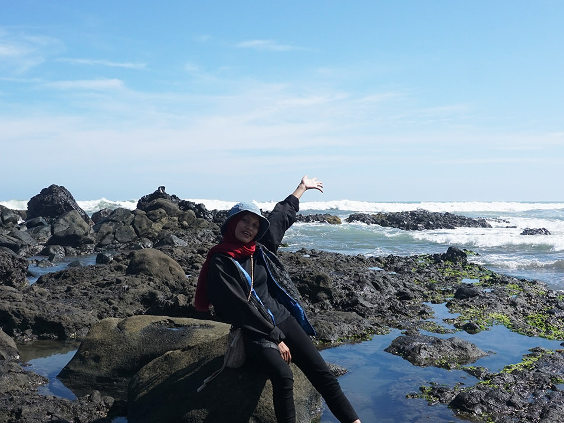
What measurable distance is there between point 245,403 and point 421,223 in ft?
123

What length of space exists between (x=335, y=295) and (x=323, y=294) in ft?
0.89

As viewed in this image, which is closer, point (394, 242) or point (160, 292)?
point (160, 292)

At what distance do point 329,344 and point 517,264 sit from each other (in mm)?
13923

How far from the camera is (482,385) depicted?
21.6 ft

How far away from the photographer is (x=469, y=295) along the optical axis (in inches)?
499

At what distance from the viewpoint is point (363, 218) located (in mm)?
48477

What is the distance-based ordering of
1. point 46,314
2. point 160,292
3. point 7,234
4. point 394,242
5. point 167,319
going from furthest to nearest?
point 394,242 → point 7,234 → point 160,292 → point 46,314 → point 167,319

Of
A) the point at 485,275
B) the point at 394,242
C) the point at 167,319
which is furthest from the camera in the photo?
the point at 394,242

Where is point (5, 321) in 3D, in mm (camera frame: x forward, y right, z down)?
(8894, -4392, 1746)

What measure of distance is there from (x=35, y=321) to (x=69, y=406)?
3.73m

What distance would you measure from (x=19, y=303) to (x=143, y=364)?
338 centimetres

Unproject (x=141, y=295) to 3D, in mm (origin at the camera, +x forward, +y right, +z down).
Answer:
(11253, -2788, 1682)

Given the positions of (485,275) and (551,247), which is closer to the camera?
(485,275)

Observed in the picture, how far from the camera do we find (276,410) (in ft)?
15.1

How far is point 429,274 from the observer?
16.7 m

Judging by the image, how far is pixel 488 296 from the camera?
12613 millimetres

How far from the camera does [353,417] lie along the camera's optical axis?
473cm

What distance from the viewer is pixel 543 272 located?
60.9 ft

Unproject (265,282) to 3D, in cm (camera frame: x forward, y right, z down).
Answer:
(495, -15, 62)

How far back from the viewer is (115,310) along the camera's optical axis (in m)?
10.5

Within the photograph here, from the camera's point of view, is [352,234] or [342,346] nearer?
[342,346]

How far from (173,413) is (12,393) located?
226cm
